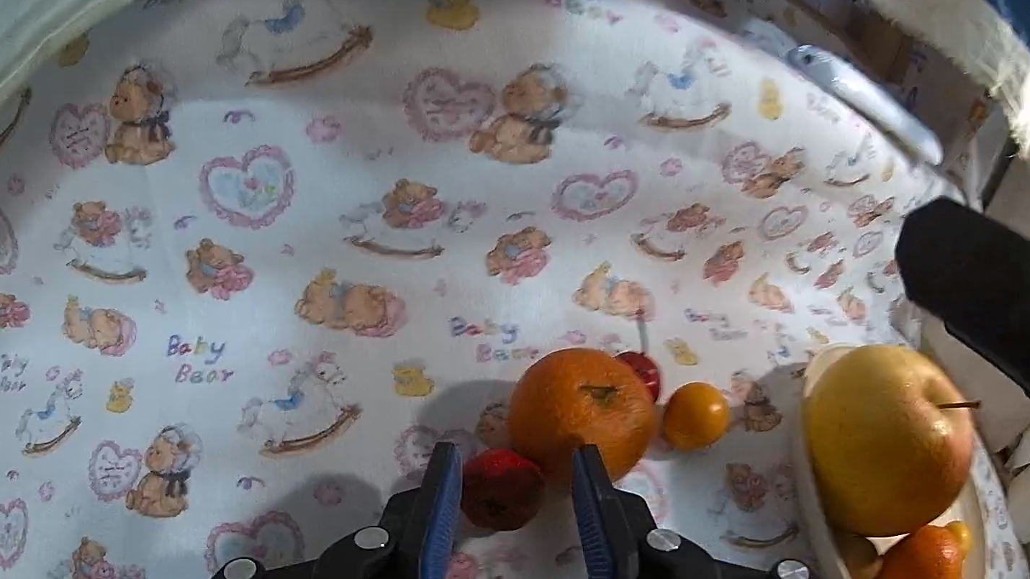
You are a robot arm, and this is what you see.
The orange fruit located at (x=575, y=398) is approximately 4.8 cm in width.
In this photo, of the small dark red fruit located at (x=647, y=362) and the big yellow apple, the one closer to the camera is the big yellow apple.
The segment joining the orange fruit located at (x=575, y=398) and the small dark red fruit located at (x=647, y=362) has a length of 5.8 cm.
